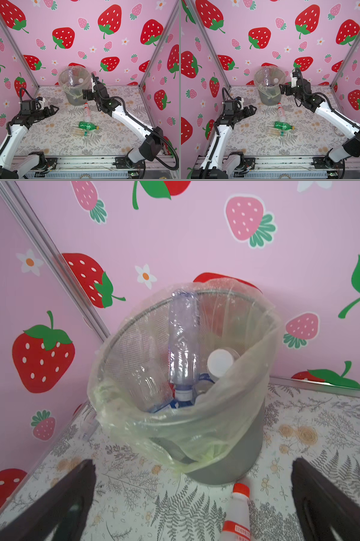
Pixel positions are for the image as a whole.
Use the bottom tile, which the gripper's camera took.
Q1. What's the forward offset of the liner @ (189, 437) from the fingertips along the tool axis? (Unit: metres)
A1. Approx. 0.094 metres

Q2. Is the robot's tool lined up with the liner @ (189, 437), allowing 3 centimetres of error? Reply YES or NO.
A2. NO

